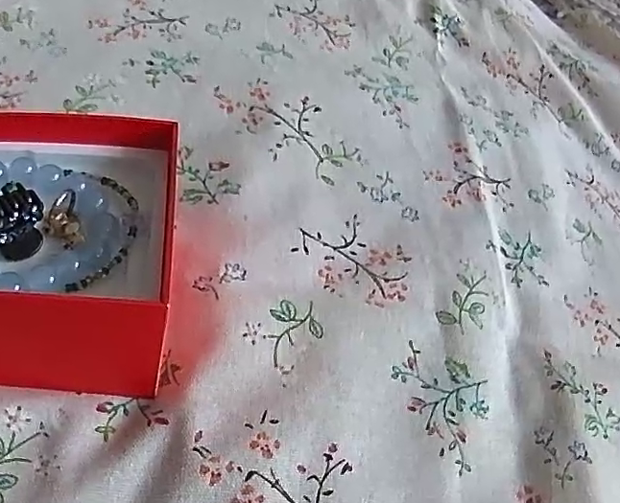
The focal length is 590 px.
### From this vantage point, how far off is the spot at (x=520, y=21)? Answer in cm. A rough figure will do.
Roughly 44cm

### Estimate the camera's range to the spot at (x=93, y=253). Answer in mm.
Roughly 196mm

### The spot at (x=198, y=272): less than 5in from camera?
No

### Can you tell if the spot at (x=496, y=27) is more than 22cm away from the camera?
Yes

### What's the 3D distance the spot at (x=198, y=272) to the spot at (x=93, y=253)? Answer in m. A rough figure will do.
Roughly 0.06m

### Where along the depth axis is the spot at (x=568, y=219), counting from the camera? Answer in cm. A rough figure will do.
Roughly 34cm

